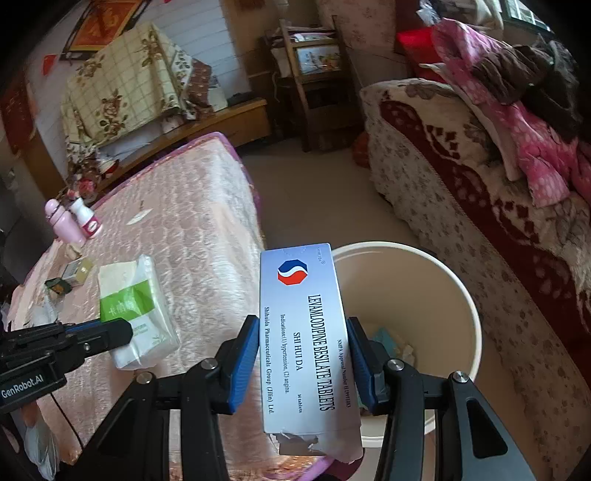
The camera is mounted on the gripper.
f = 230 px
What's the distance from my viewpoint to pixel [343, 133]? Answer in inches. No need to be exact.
48 in or so.
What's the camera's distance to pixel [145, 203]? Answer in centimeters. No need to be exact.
Maybe 41 cm.
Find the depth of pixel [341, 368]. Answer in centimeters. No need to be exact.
It's roughly 9 cm from the lens.
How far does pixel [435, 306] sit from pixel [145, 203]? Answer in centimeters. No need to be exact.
Around 60 cm, point to point.
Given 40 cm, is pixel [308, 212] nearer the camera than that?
Nope.
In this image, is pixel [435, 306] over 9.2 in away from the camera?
Yep.
